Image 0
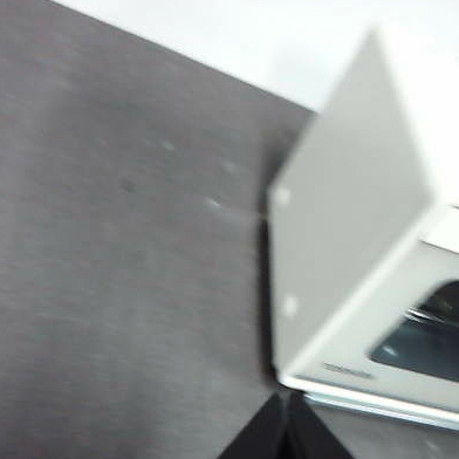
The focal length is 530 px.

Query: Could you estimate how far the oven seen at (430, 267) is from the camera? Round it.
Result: 0.29 m.
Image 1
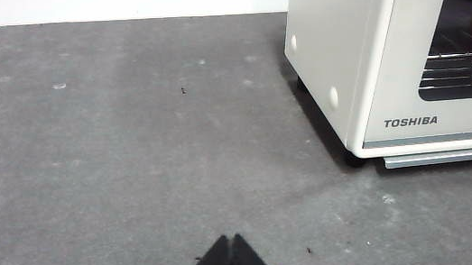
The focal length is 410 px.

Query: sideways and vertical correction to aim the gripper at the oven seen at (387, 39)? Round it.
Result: 0.10 m right, 0.04 m up.
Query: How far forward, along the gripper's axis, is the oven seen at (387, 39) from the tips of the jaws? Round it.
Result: 0.17 m.
